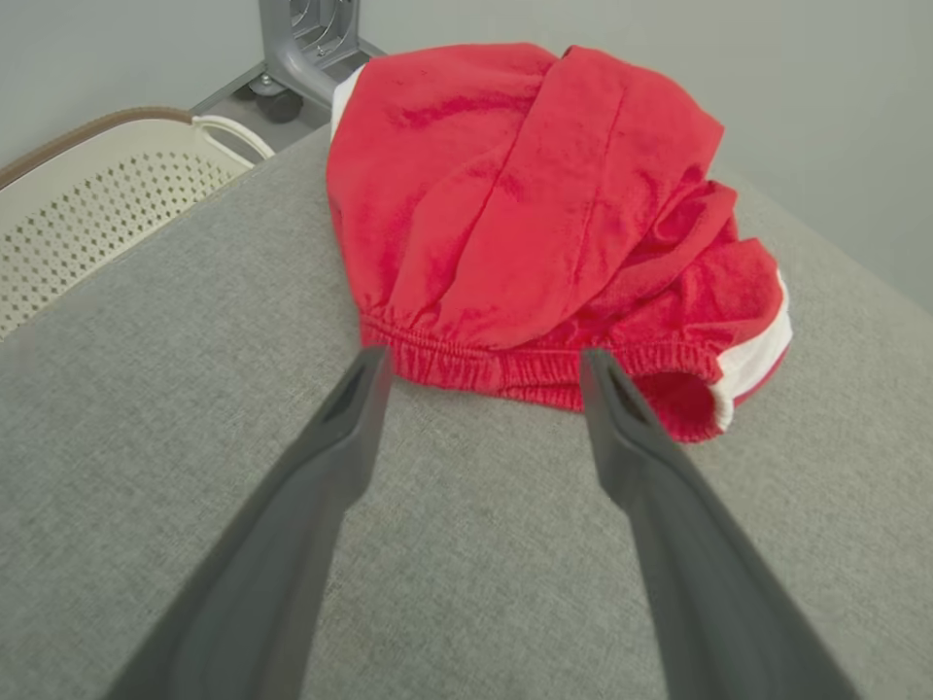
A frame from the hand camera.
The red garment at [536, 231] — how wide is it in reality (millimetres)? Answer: 201 millimetres.
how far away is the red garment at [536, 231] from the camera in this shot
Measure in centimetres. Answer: 19.5 centimetres.
